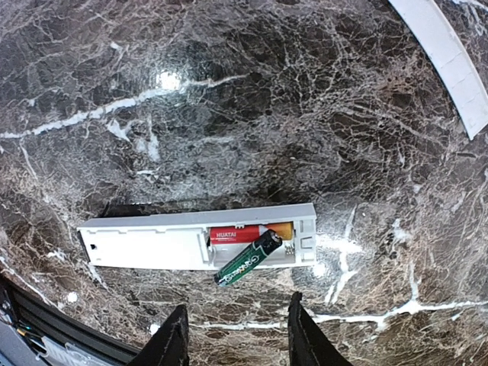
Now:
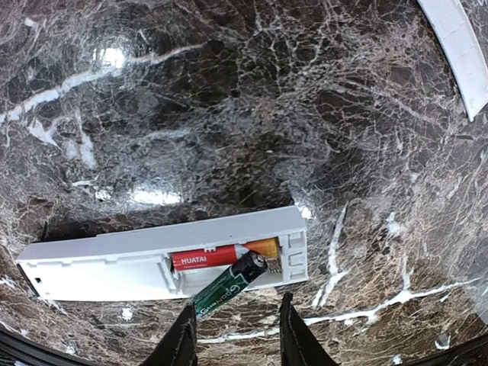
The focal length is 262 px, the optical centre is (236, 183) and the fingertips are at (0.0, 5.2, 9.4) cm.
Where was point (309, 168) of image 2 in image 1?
[323, 173]
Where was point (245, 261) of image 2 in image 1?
[265, 237]
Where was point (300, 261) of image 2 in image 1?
[309, 245]
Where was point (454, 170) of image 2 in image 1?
[457, 185]
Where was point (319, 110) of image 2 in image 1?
[332, 128]
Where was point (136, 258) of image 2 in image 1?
[181, 229]
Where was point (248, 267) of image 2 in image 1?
[266, 240]
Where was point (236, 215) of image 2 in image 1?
[264, 207]
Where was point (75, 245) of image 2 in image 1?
[132, 220]
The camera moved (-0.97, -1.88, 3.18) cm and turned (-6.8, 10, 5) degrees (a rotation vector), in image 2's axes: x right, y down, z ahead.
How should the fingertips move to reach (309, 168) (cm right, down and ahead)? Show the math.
In image 1: (323, 173)
Lens distortion: small
Corrected for the turn = (323, 173) rotated by (6.8, -10, -5) degrees = (273, 137)
Parallax in x = 273 − 309 = -36 px
Pixels from centre = 273 − 236 = 37 px
Depth = (focal length × move right − pixels from centre × move ahead) / parallax = (262 × (-0.97) − 37 × 3.18) / (-36) = (-254.14 − 117.66) / (-36) = -371.8 / (-36) = 10.3 cm
Right of the camera = (x − centre x) × depth / focal length = (309 − 236) × 10.3 / 262 = 2.9 cm
Down from the camera = (y − centre y) × depth / focal length = (168 − 183) × 10.3 / 262 = -0.6 cm
From the fingertips = (right, down, depth) − fingertips = (2.9, -0.6, 10.3) − (0.0, 5.2, 9.4) = (2.9, -5.8, 0.9) cm
Between the fingers? no
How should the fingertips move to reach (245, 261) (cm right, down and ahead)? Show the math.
In image 1: (265, 237)
Lens distortion: small
Corrected for the turn = (265, 237) rotated by (6.8, -10, -5) degrees = (222, 204)
Parallax in y = 204 − 261 = -57 px
Pixels from centre = 204 − 183 = 21 px
Depth = (focal length × move down − pixels from centre × move ahead) / parallax = (262 × (-1.88) − 21 × 3.18) / (-57) = (-492.56 − 66.78) / (-57) = -559.34 / (-57) = 9.8 cm
Right of the camera = (x − centre x) × depth / focal length = (245 − 236) × 9.8 / 262 = 0.3 cm
Down from the camera = (y − centre y) × depth / focal length = (261 − 183) × 9.8 / 262 = 2.9 cm
From the fingertips = (right, down, depth) − fingertips = (0.3, 2.9, 9.8) − (0.0, 5.2, 9.4) = (0.3, -2.3, 0.4) cm
Between the fingers? maybe
